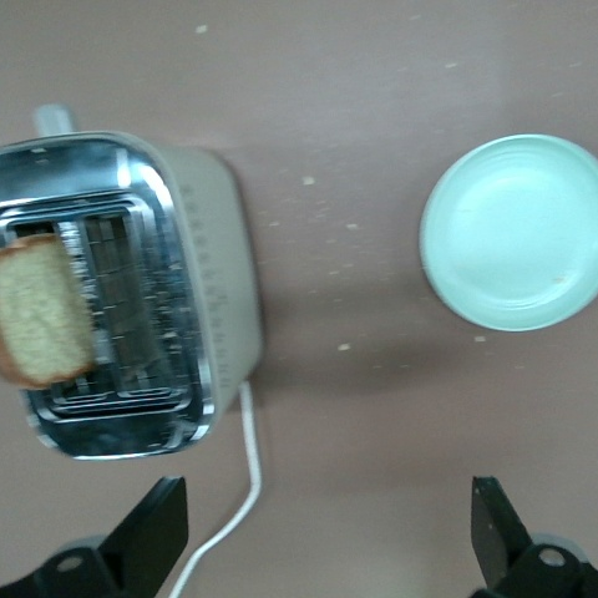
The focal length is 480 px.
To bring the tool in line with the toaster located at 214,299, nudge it left.
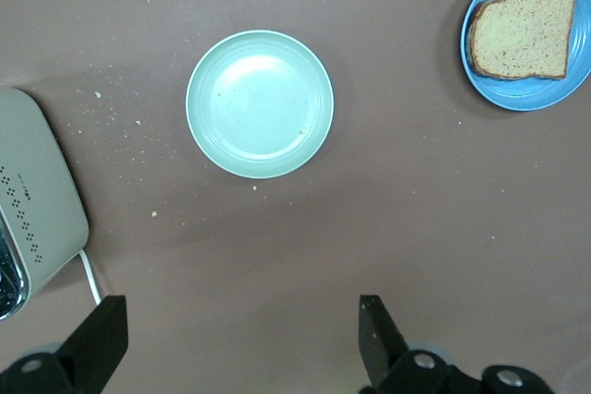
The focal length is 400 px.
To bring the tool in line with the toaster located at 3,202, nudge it left.
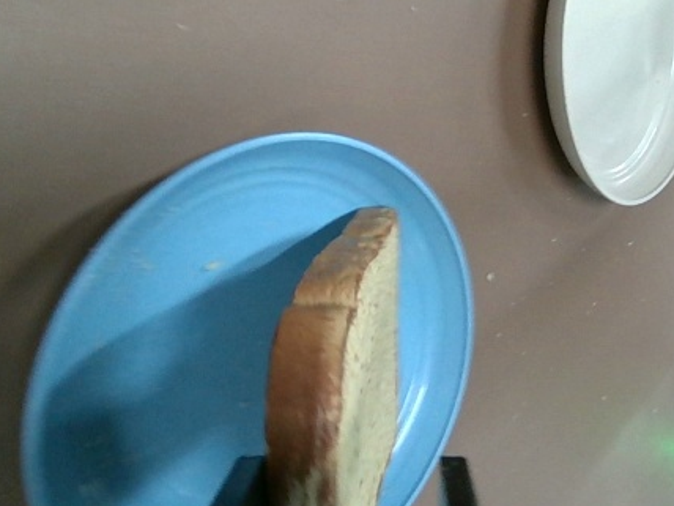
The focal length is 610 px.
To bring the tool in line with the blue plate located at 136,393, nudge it left.
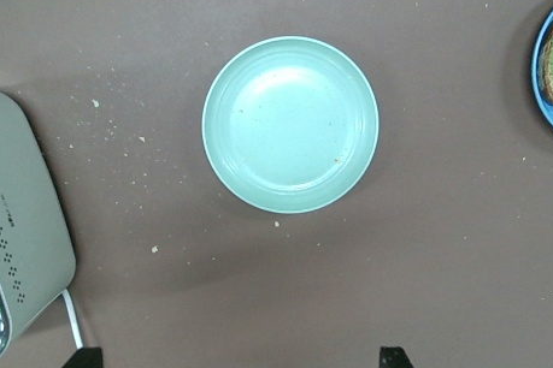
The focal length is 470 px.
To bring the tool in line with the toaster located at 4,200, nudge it left.
